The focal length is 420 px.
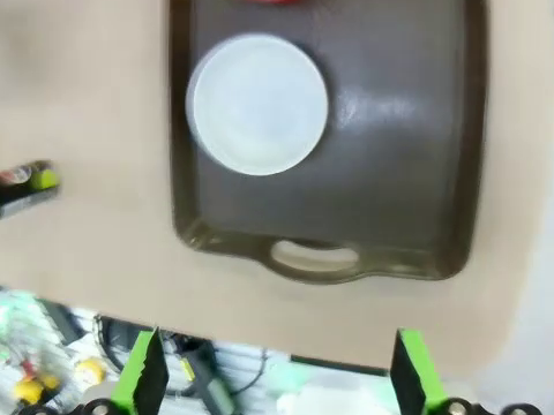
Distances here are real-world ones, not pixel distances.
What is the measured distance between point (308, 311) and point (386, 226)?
126 millimetres

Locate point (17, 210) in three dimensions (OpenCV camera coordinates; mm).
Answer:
(-292, 1, 411)

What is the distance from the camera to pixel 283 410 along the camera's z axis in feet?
2.048

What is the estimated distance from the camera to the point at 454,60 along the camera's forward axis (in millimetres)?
331

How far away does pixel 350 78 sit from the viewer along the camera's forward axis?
14.10 inches

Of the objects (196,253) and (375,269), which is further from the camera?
(196,253)

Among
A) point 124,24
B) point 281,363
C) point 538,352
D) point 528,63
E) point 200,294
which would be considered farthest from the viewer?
point 538,352

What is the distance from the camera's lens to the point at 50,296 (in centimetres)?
53.6

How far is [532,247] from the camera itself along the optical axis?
1.160 feet

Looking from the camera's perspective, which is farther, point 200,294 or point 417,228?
point 200,294

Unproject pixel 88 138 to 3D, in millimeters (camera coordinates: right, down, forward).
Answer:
(-217, -81, 445)

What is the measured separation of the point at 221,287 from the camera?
0.454 m

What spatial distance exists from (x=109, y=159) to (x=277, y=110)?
204 mm

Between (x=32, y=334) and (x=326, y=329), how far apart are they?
0.701 metres

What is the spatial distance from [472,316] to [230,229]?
0.874ft

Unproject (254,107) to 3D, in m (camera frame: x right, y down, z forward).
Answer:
(-0.021, -0.093, 0.382)

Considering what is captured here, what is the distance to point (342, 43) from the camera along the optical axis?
0.351 metres

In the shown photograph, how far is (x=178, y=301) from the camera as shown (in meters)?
0.475

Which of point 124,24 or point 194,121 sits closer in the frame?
point 194,121

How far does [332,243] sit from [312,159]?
8.4 centimetres

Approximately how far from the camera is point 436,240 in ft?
1.236

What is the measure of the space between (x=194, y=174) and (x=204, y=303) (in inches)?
5.97

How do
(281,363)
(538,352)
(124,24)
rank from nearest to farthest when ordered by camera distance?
(124,24) < (281,363) < (538,352)
